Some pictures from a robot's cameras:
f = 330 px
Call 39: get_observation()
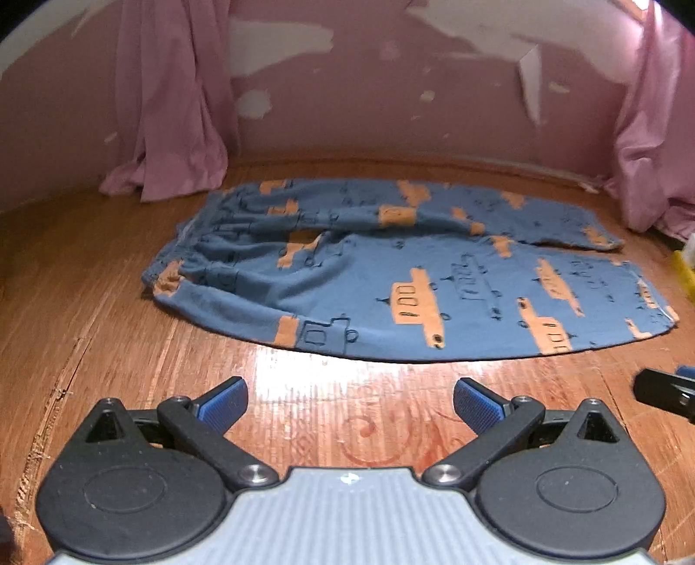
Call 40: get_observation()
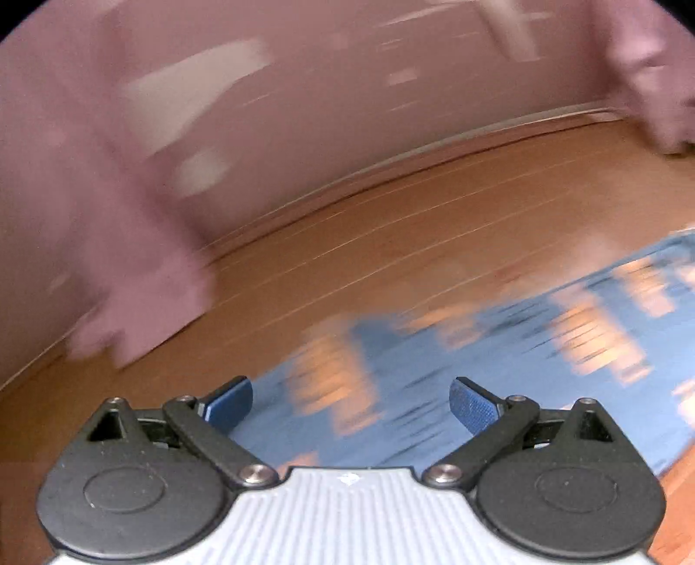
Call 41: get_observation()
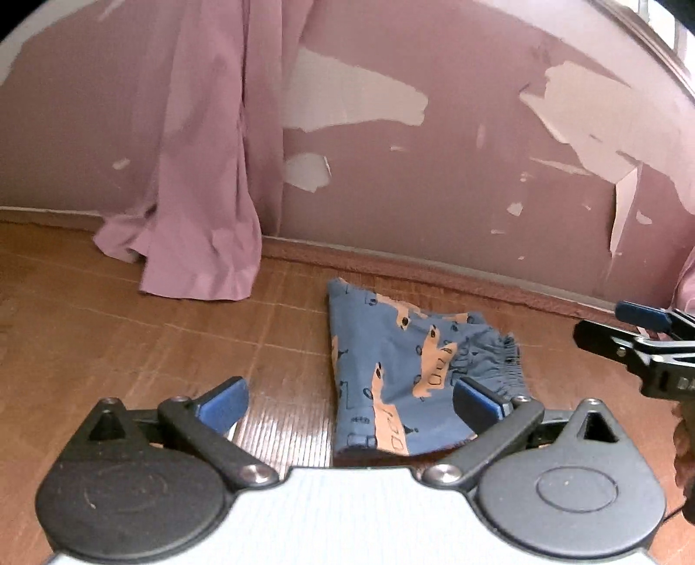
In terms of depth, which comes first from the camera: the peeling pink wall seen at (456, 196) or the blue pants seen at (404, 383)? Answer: blue pants
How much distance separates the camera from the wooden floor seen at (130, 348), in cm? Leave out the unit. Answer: 26
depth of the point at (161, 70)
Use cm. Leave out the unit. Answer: 33
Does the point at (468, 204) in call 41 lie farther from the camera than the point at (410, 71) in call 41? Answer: Yes
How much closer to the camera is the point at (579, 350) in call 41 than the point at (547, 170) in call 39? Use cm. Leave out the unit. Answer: 22
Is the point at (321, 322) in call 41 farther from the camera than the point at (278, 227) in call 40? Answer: No
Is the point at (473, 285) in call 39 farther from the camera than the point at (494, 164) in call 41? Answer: No
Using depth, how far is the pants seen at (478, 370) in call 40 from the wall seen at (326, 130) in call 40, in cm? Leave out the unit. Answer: 42
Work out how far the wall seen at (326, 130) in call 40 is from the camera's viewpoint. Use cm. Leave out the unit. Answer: 46
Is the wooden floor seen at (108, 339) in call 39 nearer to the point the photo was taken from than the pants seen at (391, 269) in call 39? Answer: Yes
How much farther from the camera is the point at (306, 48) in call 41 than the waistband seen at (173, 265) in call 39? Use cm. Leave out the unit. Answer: 6
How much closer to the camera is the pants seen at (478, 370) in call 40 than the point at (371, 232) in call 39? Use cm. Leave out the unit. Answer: 15
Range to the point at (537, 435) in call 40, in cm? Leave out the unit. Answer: 8
